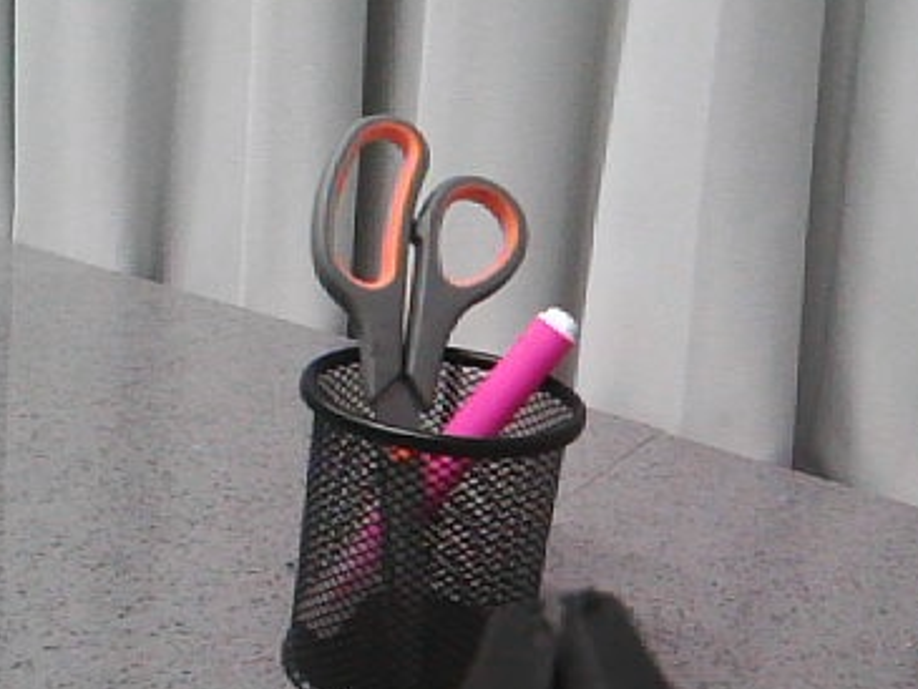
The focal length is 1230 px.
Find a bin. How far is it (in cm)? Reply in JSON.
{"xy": [421, 536], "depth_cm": 35.7}
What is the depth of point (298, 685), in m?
0.381
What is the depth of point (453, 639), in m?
0.370
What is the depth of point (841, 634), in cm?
47.7
